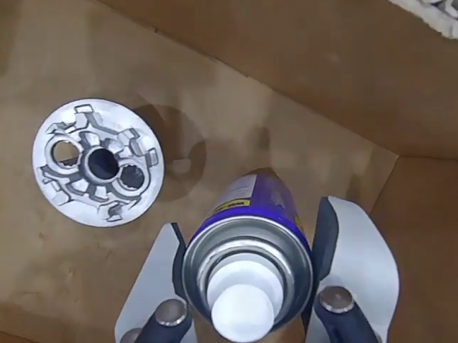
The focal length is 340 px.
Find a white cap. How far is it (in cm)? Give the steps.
Location: (246, 284)
Edge pixels: (245, 252), (245, 342)
Size in pixels = 342 - 252 = 90 px
Real size ≈ 2.3 cm
Distance from the camera = focal length × real size / size in pixels = 340 × 2.3 / 90 = 8.7 cm
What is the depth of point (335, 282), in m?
0.092
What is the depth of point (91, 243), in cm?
22.5
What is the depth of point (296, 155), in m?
0.226
